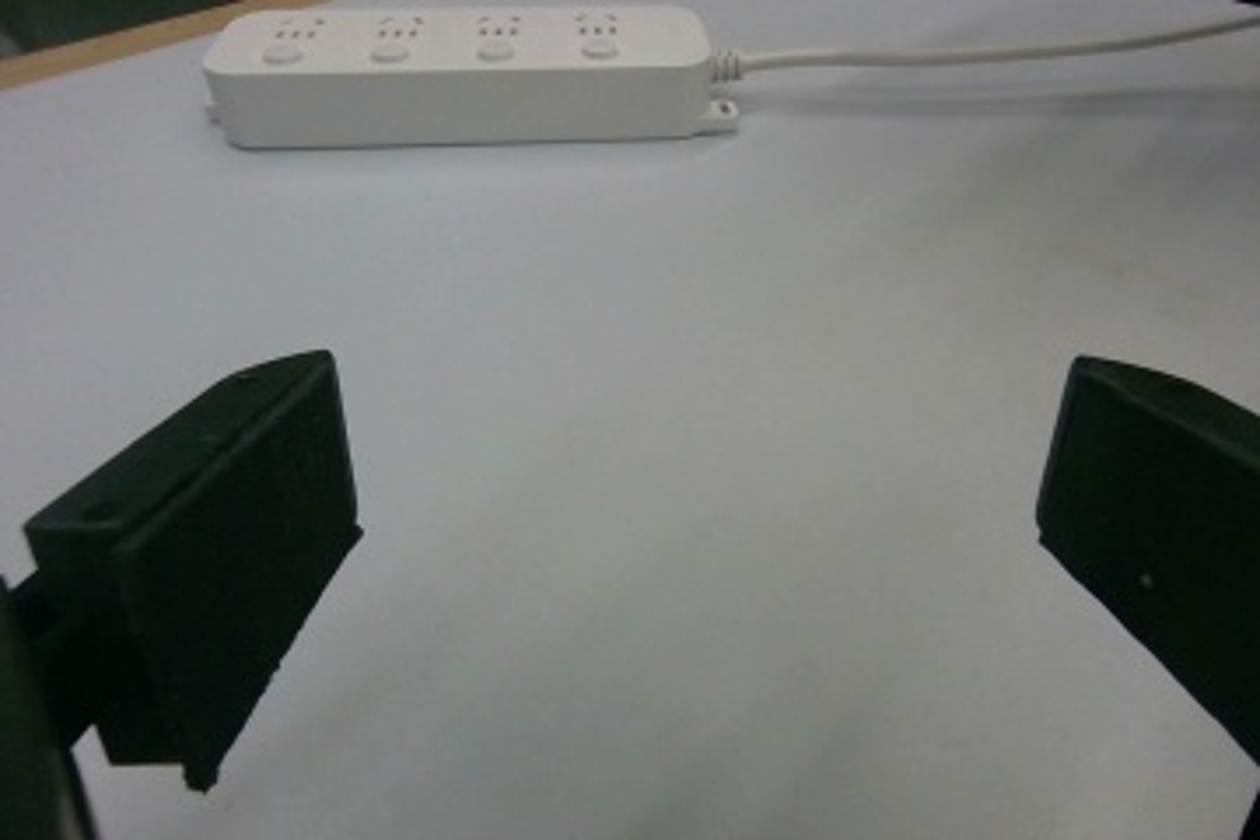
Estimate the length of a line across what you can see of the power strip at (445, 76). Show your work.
Actual span ≈ 19.6 cm
Edge pixels: (208, 81), (712, 71)
Span in pixels = sqrt((712 - 208)^2 + (81 - 71)^2) = 504 px
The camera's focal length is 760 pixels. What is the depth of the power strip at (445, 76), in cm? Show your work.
Distance = focal length * actual span / span in pixels = 760 * 19.6 / 504 = 29.6 cm
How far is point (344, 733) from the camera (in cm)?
15.2
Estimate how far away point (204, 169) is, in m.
0.304
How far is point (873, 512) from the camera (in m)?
0.191
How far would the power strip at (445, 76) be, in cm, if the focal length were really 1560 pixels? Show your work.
Distance = focal length * actual span / span in pixels = 1560 * 19.6 / 504 = 60.7 cm
